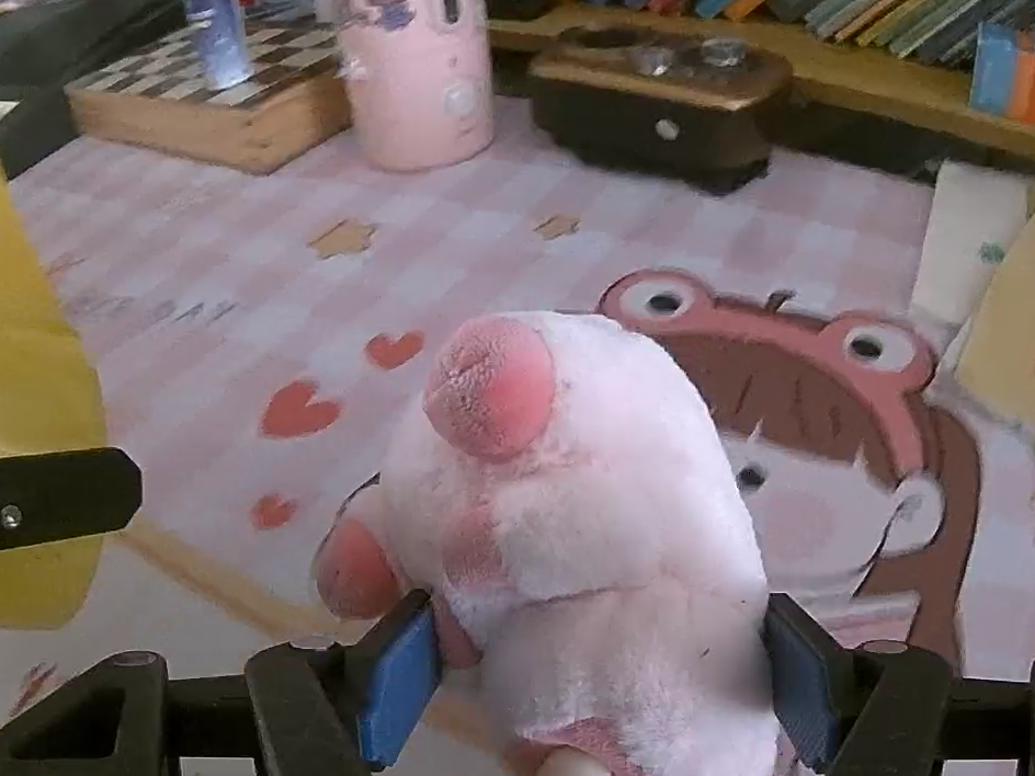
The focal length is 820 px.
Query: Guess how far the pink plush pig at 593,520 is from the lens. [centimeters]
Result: 11 cm or so.
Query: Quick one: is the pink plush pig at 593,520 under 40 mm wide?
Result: nope
